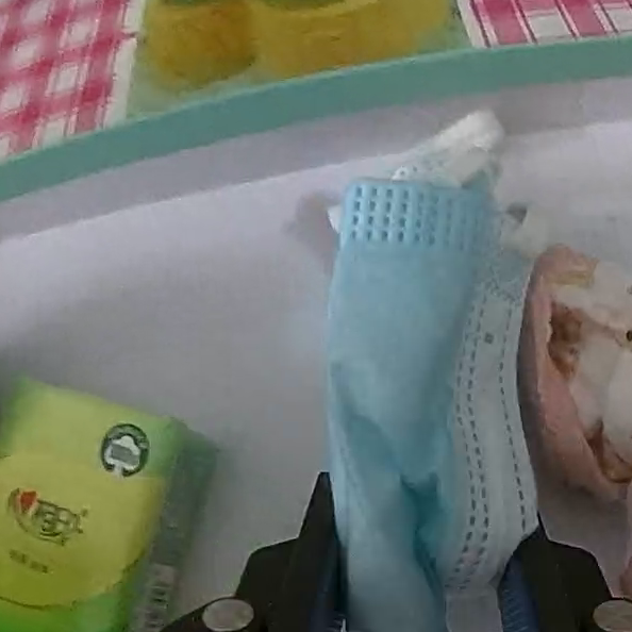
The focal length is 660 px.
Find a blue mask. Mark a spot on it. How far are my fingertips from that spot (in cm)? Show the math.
Where the fingertips would meet: pixel (419, 500), depth ≈ 12.9 cm
Blue mask: pixel (434, 489), depth ≈ 10.0 cm
Forward = object depth - fingertip depth = 10.0 - 12.9 = -2.9 cm
Right of the fingertips ≈ 0.2 cm
Down from the fingertips ≈ -1.0 cm
Total distance = √(forward² + right² + down²) = √((-2.9)² + 0.2² + (-1.0)²) = 3.1 cm
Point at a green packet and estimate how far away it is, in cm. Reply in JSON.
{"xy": [92, 489], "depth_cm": 11.5}
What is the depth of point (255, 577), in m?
0.085
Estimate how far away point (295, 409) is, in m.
0.145
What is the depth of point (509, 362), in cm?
11.5
